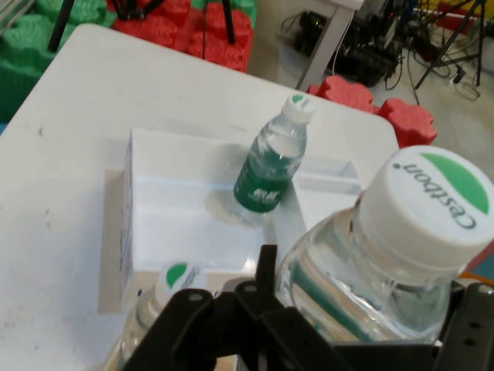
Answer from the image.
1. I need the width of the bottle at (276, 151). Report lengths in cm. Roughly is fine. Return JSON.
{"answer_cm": 6}
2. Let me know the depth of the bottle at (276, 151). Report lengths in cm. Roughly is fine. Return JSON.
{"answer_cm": 51}
